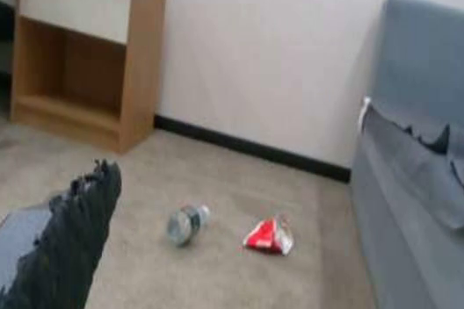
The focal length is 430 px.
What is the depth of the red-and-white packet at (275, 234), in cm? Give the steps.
Real span ≈ 11.2 cm
Opposite edges: (251, 231), (292, 236)
Span in the image = √((292 − 251)² + (236 − 231)²) = 41 px
Distance from the camera = focal length × real span / span in the image = 430 × 11.2 / 41 = 117.5 cm
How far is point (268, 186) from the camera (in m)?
1.518
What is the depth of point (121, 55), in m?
1.670
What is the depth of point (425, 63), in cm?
152.4
